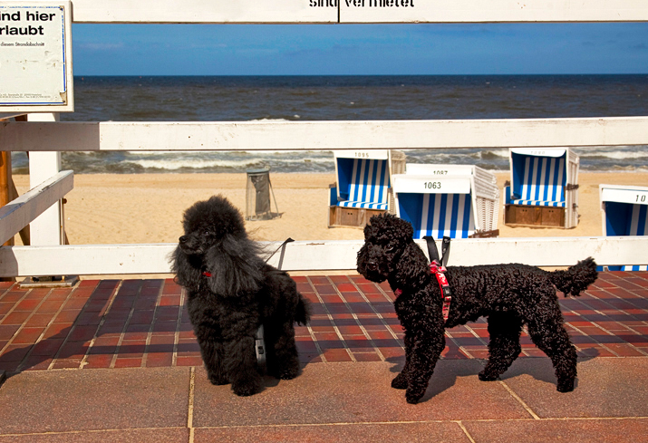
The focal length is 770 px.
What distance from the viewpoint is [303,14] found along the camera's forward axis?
12.7 ft

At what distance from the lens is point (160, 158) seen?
87.5 ft

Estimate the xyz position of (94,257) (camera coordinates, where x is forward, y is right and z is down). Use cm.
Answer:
(395, -119, 19)

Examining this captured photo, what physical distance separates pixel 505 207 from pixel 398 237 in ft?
33.5

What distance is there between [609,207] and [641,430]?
5.45m

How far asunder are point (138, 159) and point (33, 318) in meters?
21.6

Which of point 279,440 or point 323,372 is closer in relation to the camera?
point 279,440

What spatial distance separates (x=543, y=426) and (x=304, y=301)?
57.8 inches

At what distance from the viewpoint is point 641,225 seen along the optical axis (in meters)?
8.55

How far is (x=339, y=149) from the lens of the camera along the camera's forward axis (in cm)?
398

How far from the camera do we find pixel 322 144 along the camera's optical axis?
13.0 ft

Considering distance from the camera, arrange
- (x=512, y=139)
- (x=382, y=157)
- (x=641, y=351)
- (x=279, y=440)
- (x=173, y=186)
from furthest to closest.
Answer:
(x=173, y=186), (x=382, y=157), (x=641, y=351), (x=512, y=139), (x=279, y=440)

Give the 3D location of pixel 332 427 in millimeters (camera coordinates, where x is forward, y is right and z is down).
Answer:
(3576, 35, 944)

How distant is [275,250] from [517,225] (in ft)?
32.8

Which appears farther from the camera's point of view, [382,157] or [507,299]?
[382,157]

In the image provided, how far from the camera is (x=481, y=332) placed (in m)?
5.32

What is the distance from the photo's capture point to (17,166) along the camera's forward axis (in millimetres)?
24975

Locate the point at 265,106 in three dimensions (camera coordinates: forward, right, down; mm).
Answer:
(56451, -4372, -8532)

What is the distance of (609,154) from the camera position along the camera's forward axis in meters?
29.2

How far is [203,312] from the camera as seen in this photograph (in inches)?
153

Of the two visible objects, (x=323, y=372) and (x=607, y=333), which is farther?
(x=607, y=333)

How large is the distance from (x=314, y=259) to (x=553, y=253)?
128 centimetres

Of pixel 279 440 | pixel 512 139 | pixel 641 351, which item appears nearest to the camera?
pixel 279 440
